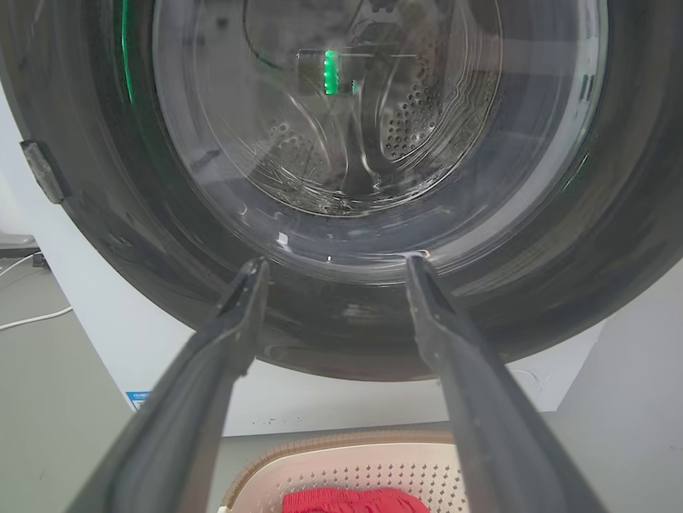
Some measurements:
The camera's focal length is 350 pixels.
Are the camera and pixel [291, 455] separated by more than 82 centimeters?
Answer: No.
In terms of distance from the camera, by what margin does pixel [642, 333] exceed pixel [556, 354]? In centimetres, please.
Answer: 24.2 centimeters.
how far is pixel [291, 455] from pixel [170, 264] in real life
In centimetres, please.
Answer: 23.8 centimeters.
Which one is deeper in the image, pixel [265, 59] or pixel [614, 484]?
Answer: Pixel [614, 484].
Estimate the distance from the camera to pixel [170, 264]. In centimetres, please.
Answer: 30.5 centimeters.
In the actual world, pixel [642, 333] is how far from pixel [556, 354]? In centimetres, please.
Answer: 41.8 centimeters.
